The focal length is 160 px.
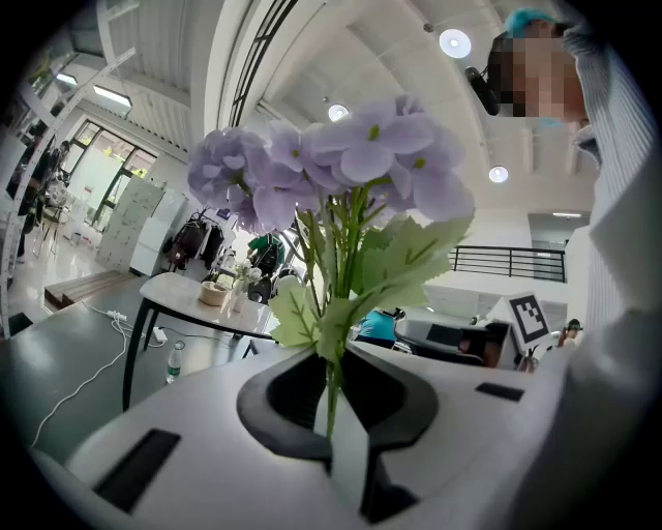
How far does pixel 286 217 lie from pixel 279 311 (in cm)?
6.7

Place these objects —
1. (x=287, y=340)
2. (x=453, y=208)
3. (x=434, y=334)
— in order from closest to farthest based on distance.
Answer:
(x=453, y=208) → (x=287, y=340) → (x=434, y=334)

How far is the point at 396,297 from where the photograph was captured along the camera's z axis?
8.8 centimetres

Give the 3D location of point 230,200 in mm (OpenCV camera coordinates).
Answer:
(-72, -46, 96)

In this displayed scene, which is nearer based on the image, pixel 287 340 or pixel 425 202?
pixel 425 202

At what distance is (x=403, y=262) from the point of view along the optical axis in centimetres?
8.4

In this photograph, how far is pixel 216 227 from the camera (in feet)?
7.601

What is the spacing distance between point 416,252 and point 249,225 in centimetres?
11.2

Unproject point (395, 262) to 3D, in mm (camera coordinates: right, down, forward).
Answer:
(37, -1, 85)

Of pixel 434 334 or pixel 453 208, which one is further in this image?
pixel 434 334

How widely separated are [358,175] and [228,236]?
3043mm

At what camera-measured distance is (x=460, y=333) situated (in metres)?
0.139

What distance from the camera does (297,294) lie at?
0.111 meters

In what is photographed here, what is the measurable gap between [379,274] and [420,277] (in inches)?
0.96

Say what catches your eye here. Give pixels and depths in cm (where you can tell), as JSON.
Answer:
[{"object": "stems", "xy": [332, 383]}, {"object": "vase", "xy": [239, 288]}, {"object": "blooms", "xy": [345, 167], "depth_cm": 6.9}]

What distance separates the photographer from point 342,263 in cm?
9.5

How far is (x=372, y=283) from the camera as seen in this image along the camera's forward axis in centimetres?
9.1

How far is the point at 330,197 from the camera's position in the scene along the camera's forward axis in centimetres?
8.9
